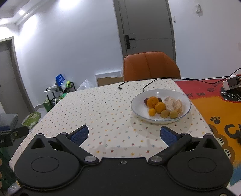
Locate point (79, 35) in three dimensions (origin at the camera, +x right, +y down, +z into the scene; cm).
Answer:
(-75.0, -108.1, 158.3)

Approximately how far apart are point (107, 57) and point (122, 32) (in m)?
0.48

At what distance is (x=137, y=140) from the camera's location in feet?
0.94

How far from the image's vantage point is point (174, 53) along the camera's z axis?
1.63 m

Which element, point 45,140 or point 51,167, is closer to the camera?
point 51,167

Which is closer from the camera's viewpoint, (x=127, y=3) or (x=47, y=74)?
(x=127, y=3)

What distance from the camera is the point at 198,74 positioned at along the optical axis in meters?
1.06

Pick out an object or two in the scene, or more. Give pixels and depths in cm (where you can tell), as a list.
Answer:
- black cable (120,88)
- dotted tablecloth (105,114): 42.5 cm
- red-orange mat (210,105): 35.1 cm

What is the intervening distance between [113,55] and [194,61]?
1.23m

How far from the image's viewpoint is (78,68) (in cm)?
184.8

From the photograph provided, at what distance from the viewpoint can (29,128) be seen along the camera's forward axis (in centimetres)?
159.6

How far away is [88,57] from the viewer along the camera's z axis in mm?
1752

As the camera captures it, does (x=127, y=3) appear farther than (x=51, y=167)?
Yes

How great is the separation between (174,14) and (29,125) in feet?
10.79

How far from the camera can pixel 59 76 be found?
178.6cm

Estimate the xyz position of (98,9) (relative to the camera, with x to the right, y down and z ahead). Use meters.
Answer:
(-0.411, -1.462, 1.366)

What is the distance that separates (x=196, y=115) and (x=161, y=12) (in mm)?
1811

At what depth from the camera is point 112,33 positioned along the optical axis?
1.56 metres
